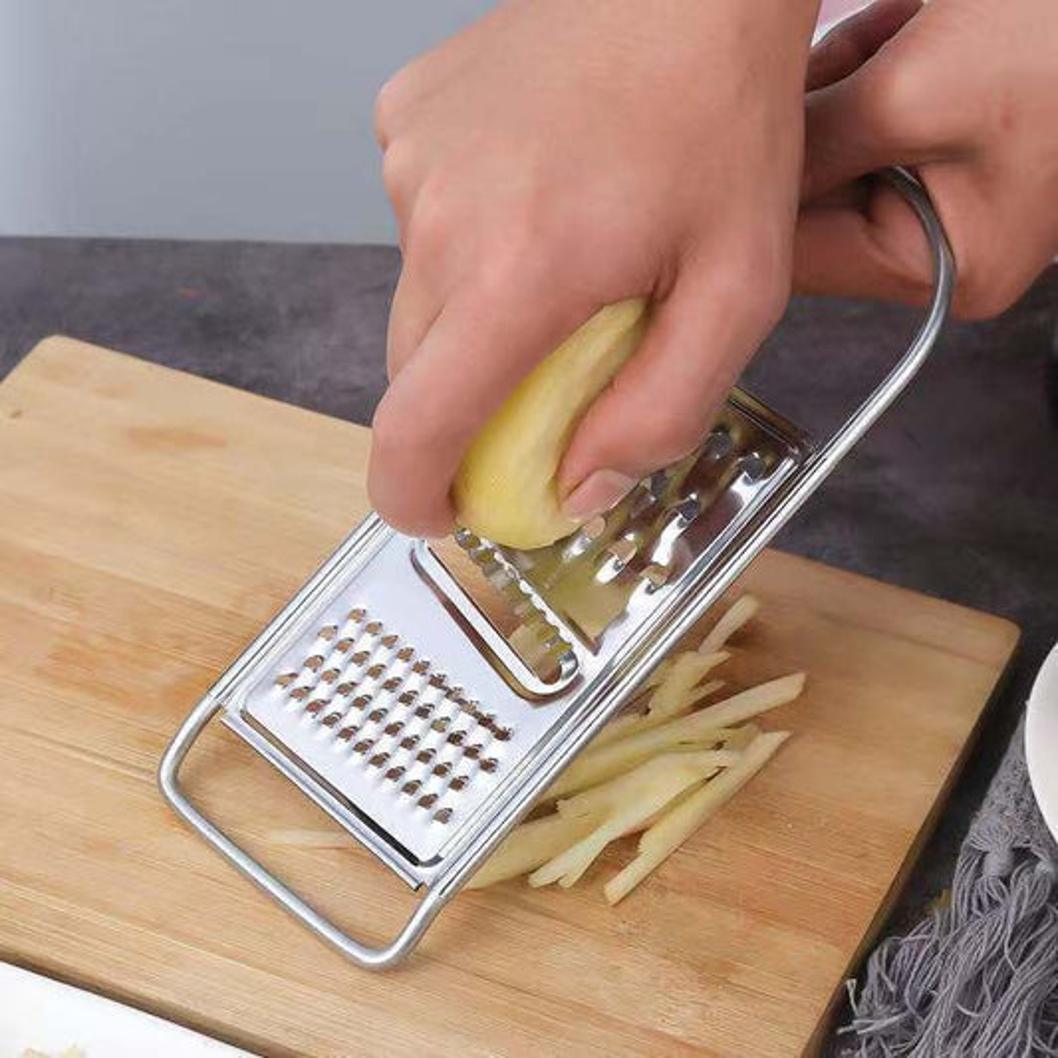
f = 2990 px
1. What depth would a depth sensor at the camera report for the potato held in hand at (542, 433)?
73.4 centimeters
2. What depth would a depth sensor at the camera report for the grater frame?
84.5 centimeters
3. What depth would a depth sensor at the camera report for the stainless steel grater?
84.8 centimeters
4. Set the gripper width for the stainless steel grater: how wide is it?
8.7 centimeters
